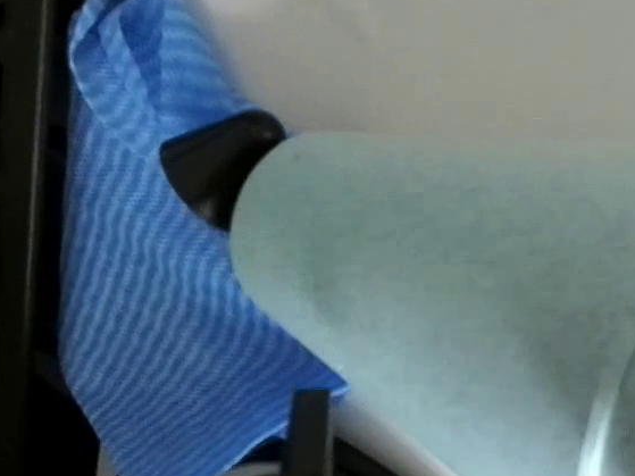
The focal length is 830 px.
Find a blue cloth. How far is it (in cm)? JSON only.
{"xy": [186, 372], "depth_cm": 28.5}
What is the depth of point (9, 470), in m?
0.36
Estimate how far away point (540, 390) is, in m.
0.14
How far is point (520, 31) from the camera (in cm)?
22.3
